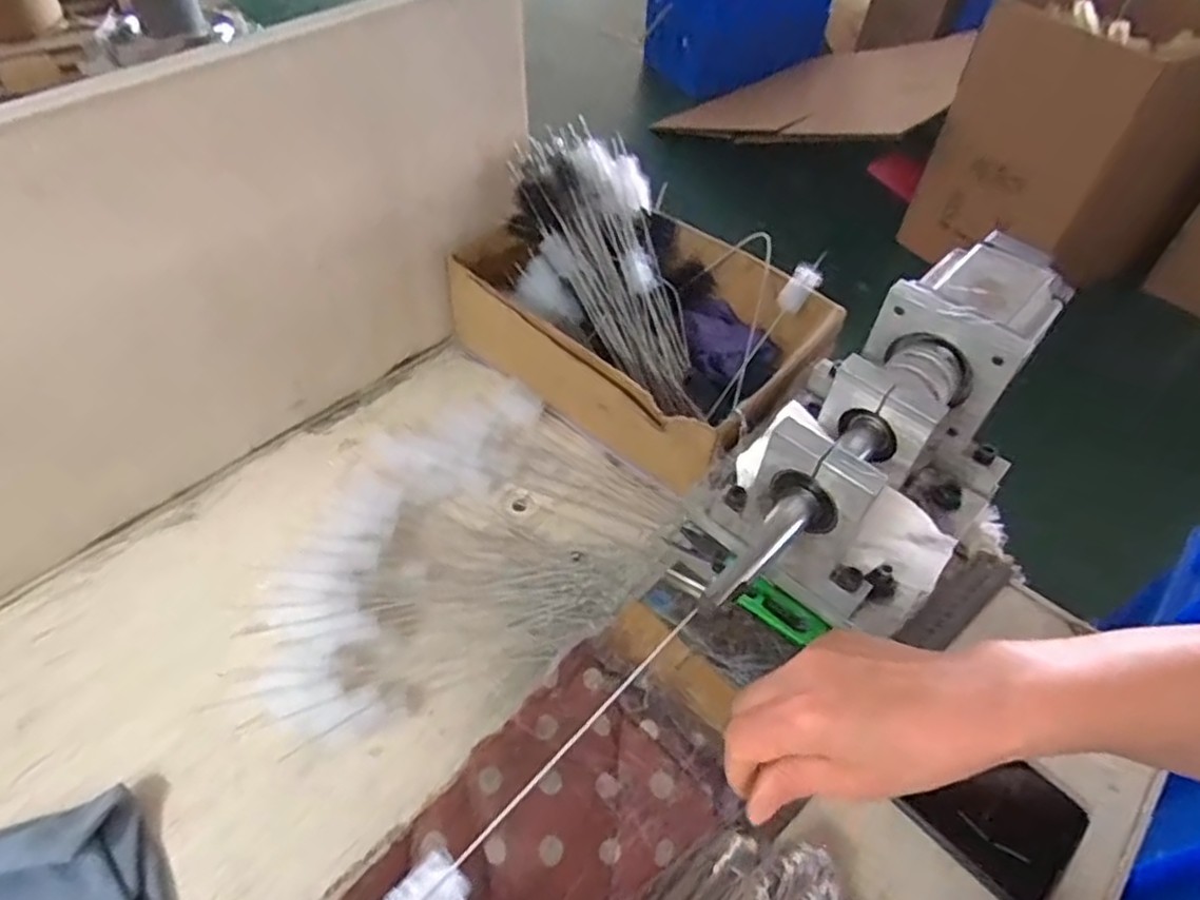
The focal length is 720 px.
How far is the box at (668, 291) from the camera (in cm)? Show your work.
Edges: (517, 153), (806, 369)
Real size ≈ 30.0 cm
Apparent size = √((806 − 517)² + (369 − 153)²) = 361 px
Depth = focal length × real size ÷ apparent size = 720 × 30.0 ÷ 361 = 59.8 cm
